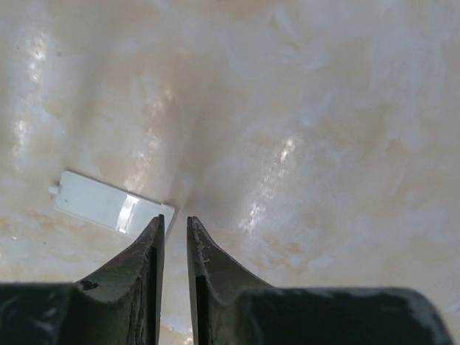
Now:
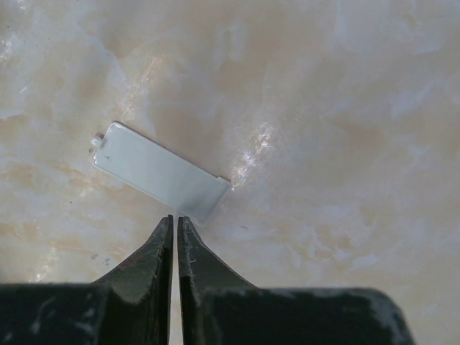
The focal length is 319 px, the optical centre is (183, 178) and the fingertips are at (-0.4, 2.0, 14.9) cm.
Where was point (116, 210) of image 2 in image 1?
[83, 245]
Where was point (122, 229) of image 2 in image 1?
[91, 261]
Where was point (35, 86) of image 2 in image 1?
out of view
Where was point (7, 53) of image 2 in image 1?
out of view
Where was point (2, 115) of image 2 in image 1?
out of view
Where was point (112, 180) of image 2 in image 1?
[73, 219]
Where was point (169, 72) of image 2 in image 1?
[100, 123]
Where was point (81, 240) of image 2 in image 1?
[59, 274]
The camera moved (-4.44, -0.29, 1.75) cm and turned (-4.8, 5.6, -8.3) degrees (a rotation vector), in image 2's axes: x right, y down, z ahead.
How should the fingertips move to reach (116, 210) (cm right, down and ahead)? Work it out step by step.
In image 1: (83, 245)
Lens distortion: small
Corrected for the turn = (83, 245) rotated by (4.8, -5.6, 8.3) degrees = (42, 202)
Disparity in x = 42 − 116 = -74 px
Pixels from centre = 42 − 183 = -141 px
Depth = (focal length × move right − pixels from centre × move ahead) / disparity = (319 × (-4.44) − (-141) × 1.75) / (-74) = (-1416.36 − (-246.75)) / (-74) = -1169.61 / (-74) = 15.8 cm
Right of the camera = (x − centre x) × depth / focal length = (116 − 183) × 15.8 / 319 = -3.3 cm
Down from the camera = (y − centre y) × depth / focal length = (210 − 178) × 15.8 / 319 = 1.6 cm
Offset = (right, down, depth) − fingertips = (-3.3, 1.6, 15.8) − (-0.4, 2.0, 14.9) = (-2.9, -0.4, 0.9) cm
Is that point where the fingertips would close? maybe
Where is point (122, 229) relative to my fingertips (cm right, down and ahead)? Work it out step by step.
In image 1: (91, 261)
Lens distortion: small
Corrected for the turn = (91, 261) rotated by (4.8, -5.6, 8.3) degrees = (49, 219)
Disparity in x = 49 − 122 = -73 px
Pixels from centre = 49 − 183 = -134 px
Depth = (focal length × move right − pixels from centre × move ahead) / disparity = (319 × (-4.44) − (-134) × 1.75) / (-73) = (-1416.36 − (-234.5)) / (-73) = -1181.86 / (-73) = 16.2 cm
Right of the camera = (x − centre x) × depth / focal length = (122 − 183) × 16.2 / 319 = -3.1 cm
Down from the camera = (y − centre y) × depth / focal length = (229 − 178) × 16.2 / 319 = 2.6 cm
Offset = (right, down, depth) − fingertips = (-3.1, 2.6, 16.2) − (-0.4, 2.0, 14.9) = (-2.7, 0.6, 1.3) cm
Is that point where the fingertips would close? maybe
